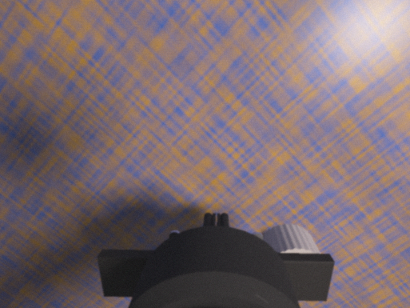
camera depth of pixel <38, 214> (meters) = 0.193
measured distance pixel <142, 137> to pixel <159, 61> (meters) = 0.051
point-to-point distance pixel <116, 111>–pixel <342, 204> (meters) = 0.175
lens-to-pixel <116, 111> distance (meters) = 0.162
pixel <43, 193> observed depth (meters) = 0.187
